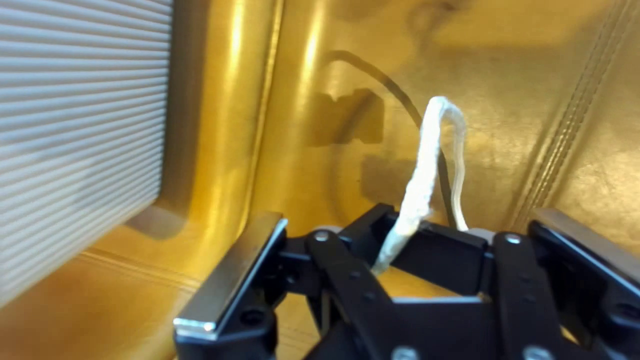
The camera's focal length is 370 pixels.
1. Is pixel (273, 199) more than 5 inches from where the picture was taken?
yes
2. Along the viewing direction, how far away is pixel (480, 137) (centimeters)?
about 26.8 centimeters
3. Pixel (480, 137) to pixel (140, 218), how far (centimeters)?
about 28.0 centimeters
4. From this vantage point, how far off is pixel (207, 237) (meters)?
about 0.306 meters
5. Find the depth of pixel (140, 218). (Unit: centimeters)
about 31.1 centimeters
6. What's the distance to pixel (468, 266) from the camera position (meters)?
about 0.134 meters
